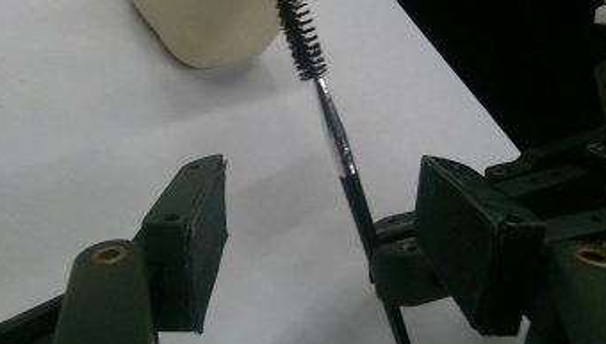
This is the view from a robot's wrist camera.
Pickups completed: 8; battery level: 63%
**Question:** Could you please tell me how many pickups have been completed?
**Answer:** 8 pickups have been completed.

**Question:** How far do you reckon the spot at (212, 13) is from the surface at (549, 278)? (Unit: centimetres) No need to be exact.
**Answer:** Roughly 19 cm.

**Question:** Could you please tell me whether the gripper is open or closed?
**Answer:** It is open

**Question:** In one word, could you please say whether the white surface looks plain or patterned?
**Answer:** Plain

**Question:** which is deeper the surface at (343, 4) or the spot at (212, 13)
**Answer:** The farther one is the surface at (343, 4).

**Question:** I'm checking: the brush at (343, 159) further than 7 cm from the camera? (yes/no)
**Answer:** Yes.

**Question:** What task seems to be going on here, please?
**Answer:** Picking up a small brush

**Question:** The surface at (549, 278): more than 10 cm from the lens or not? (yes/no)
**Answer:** No.

